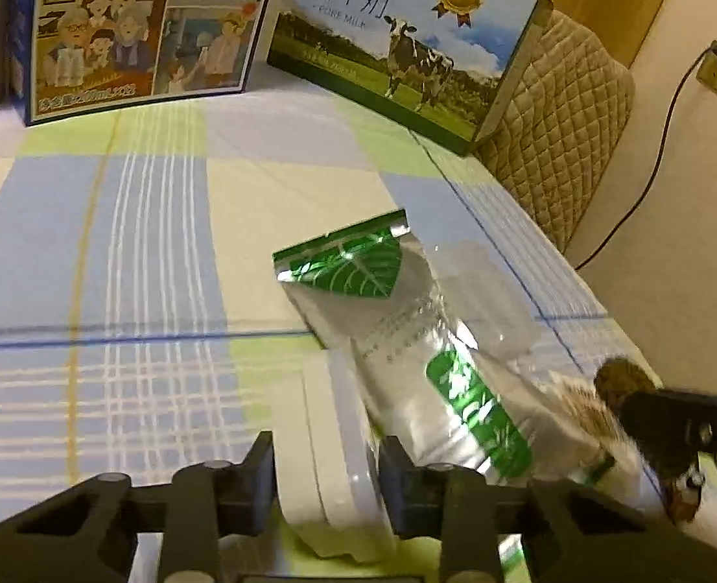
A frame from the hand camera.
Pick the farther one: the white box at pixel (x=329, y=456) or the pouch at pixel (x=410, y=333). the pouch
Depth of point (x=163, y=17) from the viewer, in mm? about 334 millimeters
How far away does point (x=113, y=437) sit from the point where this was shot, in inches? about 6.7 inches
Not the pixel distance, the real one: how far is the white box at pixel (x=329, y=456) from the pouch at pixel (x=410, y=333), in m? about 0.100 meters
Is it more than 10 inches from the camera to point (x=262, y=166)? yes
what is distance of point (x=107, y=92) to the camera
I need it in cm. about 34.5 centimeters
